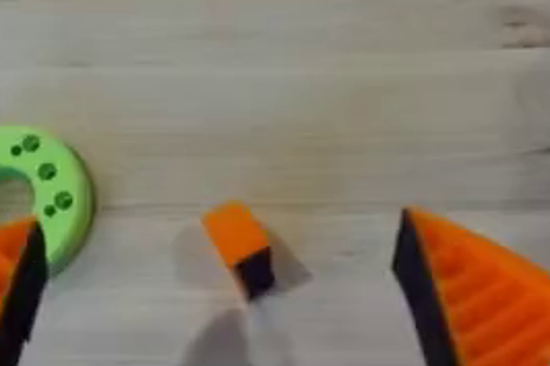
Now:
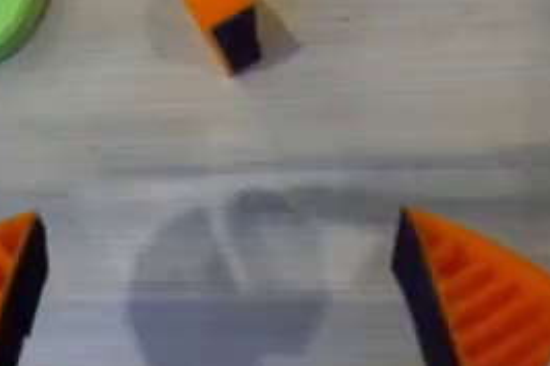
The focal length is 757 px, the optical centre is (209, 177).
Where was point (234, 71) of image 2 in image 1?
[251, 296]
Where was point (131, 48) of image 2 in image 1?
[161, 273]
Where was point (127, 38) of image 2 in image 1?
[157, 264]
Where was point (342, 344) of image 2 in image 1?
out of view
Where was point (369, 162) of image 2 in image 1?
out of view
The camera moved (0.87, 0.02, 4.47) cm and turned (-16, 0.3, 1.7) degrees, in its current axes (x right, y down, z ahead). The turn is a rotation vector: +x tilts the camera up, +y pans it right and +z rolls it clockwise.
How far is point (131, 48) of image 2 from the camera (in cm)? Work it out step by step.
In image 1: (161, 273)
Lens distortion: small
Corrected for the turn = (161, 273) rotated by (16, -0.3, -1.7) degrees = (157, 62)
Parallax in x = 157 - 131 = 26 px
Pixels from centre = 157 - 209 = -52 px
Depth = (focal length * move right - pixels from centre * move ahead) / parallax = (757 * 0.87 - (-52) * 4.47) / 26 = (658.59 - (-232.44)) / 26 = 891.03 / 26 = 34.3 cm
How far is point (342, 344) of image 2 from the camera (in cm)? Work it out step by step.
In image 1: out of view, so can't triangulate
Depth by eye ~ 33.6 cm
